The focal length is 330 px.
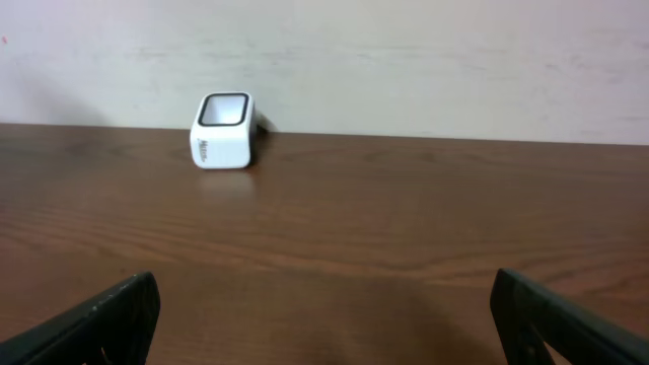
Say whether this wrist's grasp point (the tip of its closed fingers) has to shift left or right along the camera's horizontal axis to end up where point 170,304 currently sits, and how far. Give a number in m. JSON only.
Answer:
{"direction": "left", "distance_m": 0.136}

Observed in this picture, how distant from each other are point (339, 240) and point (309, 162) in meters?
0.186

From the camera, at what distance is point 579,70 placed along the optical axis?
50.6 cm

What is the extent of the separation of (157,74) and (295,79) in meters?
0.257

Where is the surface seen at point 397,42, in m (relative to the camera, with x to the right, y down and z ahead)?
(0.120, -0.220, 0.520)

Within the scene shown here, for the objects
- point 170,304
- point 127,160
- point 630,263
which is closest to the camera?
point 170,304

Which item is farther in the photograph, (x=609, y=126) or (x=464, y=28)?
(x=609, y=126)

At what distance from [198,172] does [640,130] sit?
0.718 m

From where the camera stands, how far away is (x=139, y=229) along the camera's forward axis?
0.387 m

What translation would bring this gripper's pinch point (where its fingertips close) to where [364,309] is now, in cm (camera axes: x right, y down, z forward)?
(3.8, 7.8, 19.4)

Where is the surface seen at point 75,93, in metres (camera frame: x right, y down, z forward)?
(-0.484, -0.172, 0.640)

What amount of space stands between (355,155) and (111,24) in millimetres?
479

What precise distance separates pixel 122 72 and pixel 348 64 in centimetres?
41.8

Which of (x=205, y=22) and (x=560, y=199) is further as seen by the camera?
(x=205, y=22)

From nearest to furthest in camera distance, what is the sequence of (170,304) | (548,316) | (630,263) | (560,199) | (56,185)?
(548,316) → (170,304) → (630,263) → (560,199) → (56,185)

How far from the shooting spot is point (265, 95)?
1.946 feet

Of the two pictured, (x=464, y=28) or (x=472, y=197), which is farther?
(x=464, y=28)

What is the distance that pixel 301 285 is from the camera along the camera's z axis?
313 millimetres

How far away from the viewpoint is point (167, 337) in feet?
0.882

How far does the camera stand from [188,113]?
2.069ft

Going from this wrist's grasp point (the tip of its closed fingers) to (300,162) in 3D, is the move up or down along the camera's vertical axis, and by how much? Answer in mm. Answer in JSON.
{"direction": "up", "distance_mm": 64}

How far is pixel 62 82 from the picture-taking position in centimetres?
63.1

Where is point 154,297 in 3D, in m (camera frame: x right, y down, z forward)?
(-0.047, 0.033, 0.093)

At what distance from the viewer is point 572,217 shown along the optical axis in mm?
392

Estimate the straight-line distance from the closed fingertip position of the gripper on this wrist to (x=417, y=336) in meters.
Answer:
0.209

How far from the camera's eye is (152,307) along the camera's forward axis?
91 mm

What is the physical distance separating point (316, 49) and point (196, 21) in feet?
0.679
